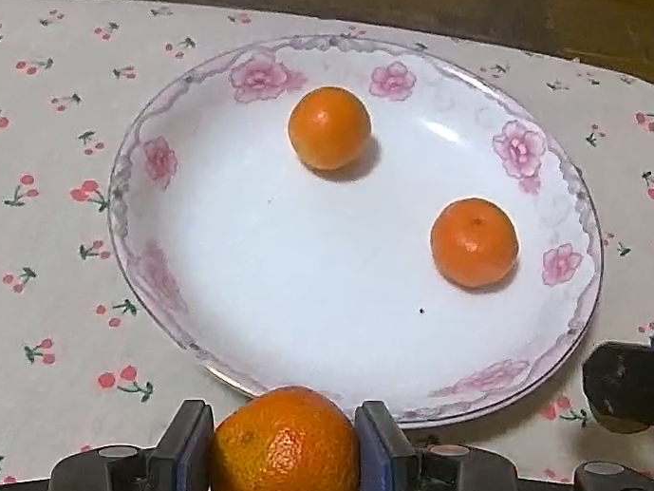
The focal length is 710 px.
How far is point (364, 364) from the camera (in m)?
0.249
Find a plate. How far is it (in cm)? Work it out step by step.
Position in the image: (288, 273)
Endpoints: (111, 179), (601, 270)
Size in the image = √((601 − 111)² + (270 − 179)²) = 498 px
True size ≈ 18.5 cm
Distance from the camera = focal length × true size ÷ size in the image = 710 × 18.5 ÷ 498 = 26.4 cm
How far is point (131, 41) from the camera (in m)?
0.348
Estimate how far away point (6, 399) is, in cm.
23.2
